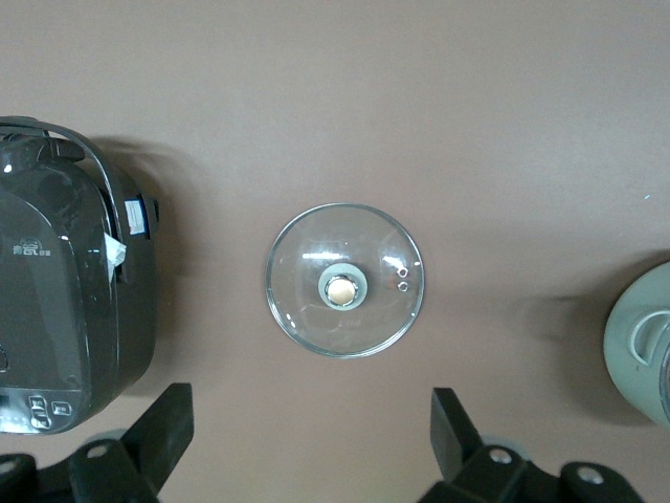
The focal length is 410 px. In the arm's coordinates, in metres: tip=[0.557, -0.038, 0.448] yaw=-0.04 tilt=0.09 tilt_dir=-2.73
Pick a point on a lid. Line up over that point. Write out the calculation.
Lid: pixel (344, 280)
Going straight down, the gripper lands at: (355, 259)
Error right in the image ≈ -0.013 m
Error up in the image ≈ -0.022 m
Image right, in the arm's axes = (cos(yaw), sin(yaw)) = (cos(-0.04), sin(-0.04)) = (0.999, -0.040)
Image up, in the arm's axes = (-sin(yaw), cos(yaw)) = (0.040, 0.999)
Move = error right × image right + error up × image up = -0.013 × (0.999, -0.040) + (-0.022) × (0.040, 0.999) = (-0.014, -0.021) m
New position = tip + move = (0.557, -0.038) + (-0.014, -0.021) = (0.543, -0.059) m
Length of the move = √((-0.014)² + (-0.021)²) = 0.025 m
Lined up before moving (within 0.02 m)? 0.025 ≥ 0.02, so no
